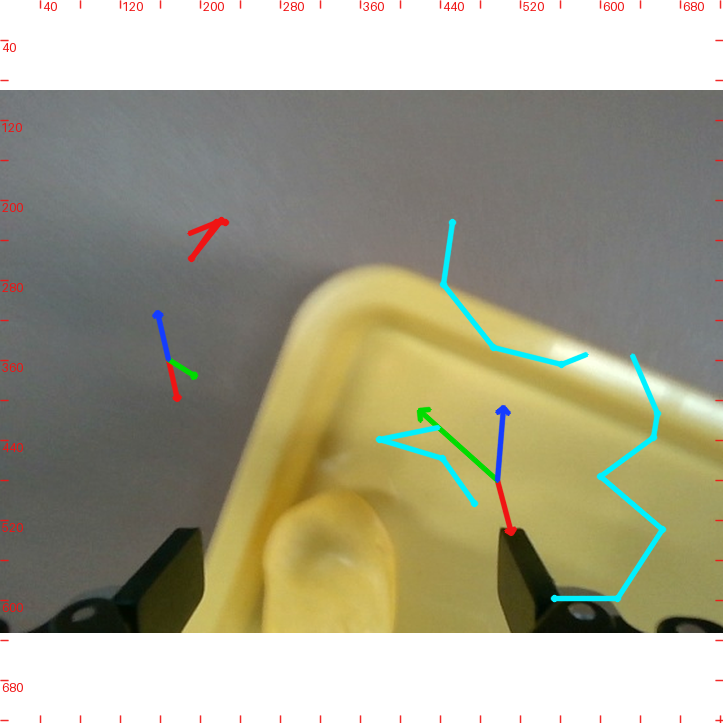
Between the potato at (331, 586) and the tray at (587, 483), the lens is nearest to the potato.
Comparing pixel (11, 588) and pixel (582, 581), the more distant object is pixel (11, 588).
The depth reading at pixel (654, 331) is 205 millimetres.
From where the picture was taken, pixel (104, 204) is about 243 millimetres away.
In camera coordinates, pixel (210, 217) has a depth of 234 millimetres.
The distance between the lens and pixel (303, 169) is 225 millimetres.
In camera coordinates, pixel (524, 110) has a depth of 207 millimetres.
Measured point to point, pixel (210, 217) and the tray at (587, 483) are 208 millimetres apart.
